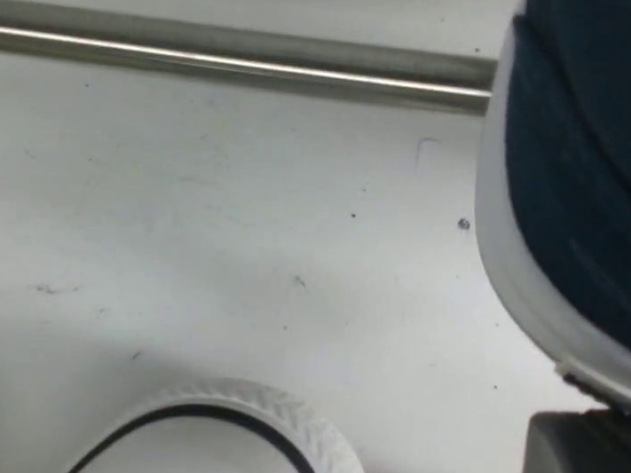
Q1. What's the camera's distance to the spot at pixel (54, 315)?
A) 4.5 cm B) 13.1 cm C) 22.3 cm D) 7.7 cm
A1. C

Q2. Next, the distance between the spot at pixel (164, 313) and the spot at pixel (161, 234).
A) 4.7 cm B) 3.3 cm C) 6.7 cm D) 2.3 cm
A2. D

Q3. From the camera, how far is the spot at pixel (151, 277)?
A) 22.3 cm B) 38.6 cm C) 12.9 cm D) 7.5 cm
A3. A

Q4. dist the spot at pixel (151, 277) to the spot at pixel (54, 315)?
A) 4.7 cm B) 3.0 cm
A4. B

